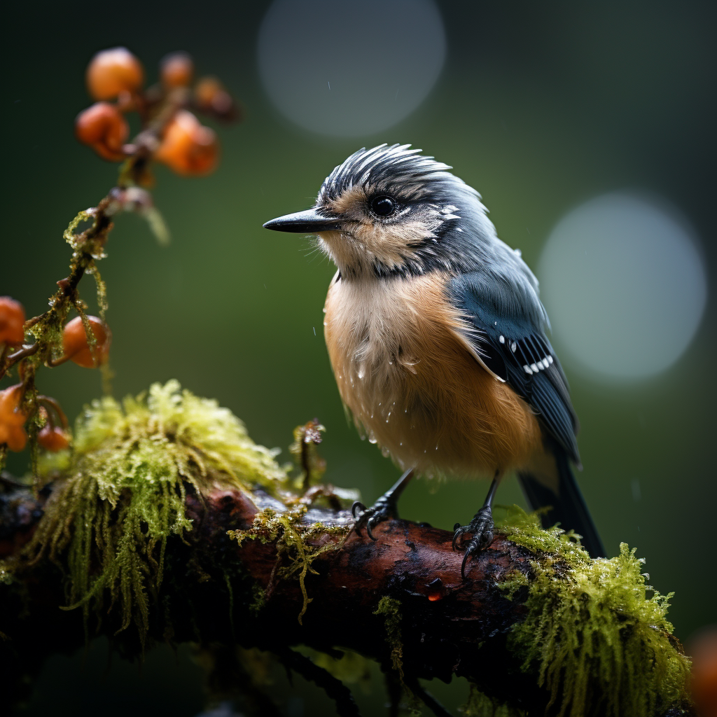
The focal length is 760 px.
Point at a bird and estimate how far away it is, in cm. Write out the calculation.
Position in the image: (442, 341)
Edge pixels: (353, 155), (596, 557)
Apparent size = √((596 − 353)² + (557 − 155)²) = 470 px
Real size ≈ 11.3 cm
Depth = focal length × real size / apparent size = 760 × 11.3 / 470 = 18.3 cm
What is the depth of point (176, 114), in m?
0.12
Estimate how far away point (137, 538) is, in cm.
15.8
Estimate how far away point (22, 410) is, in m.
0.15
